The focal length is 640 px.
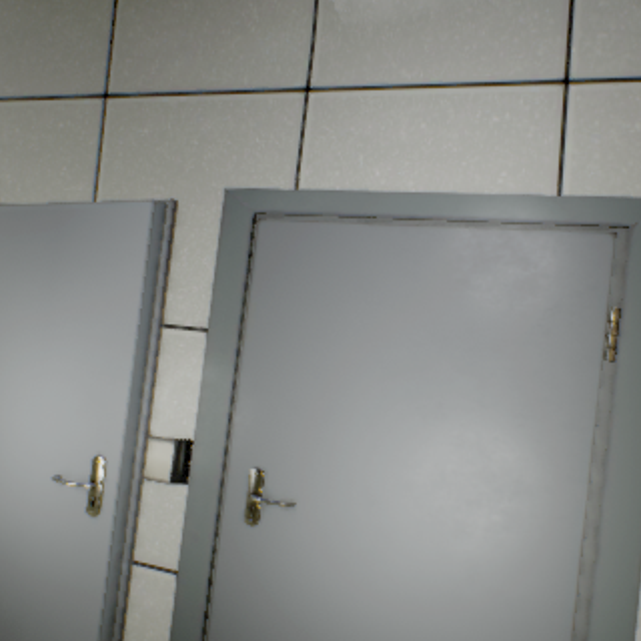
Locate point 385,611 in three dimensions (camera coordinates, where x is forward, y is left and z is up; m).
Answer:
(2.25, -0.24, -1.06)

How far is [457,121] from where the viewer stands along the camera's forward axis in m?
2.37

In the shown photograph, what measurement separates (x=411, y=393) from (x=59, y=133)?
6.83 ft

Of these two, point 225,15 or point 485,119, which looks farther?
point 225,15

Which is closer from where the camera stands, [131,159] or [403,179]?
[403,179]

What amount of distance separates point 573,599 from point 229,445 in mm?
1412

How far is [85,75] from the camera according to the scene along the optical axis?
315 centimetres

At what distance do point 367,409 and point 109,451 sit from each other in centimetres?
97

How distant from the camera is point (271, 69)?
273 centimetres

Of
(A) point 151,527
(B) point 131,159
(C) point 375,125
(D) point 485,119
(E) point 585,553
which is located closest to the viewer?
(E) point 585,553

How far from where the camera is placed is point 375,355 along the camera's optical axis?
93.8 inches

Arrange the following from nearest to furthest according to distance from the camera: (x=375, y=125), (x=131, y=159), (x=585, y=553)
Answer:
(x=585, y=553)
(x=375, y=125)
(x=131, y=159)

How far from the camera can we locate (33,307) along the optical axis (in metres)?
2.83

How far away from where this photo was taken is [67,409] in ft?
8.62

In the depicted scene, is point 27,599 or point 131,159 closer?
point 27,599

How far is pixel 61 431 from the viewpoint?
8.63 feet

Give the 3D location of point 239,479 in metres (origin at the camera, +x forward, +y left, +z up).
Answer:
(2.56, 0.31, -0.64)

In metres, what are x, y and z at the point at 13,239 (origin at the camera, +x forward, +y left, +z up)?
(2.96, 1.30, 0.34)

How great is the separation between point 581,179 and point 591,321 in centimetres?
50

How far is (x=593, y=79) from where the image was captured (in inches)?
85.8

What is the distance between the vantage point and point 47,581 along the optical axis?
2574 mm

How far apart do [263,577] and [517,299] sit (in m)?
1.43

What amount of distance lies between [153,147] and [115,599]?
1.86 metres
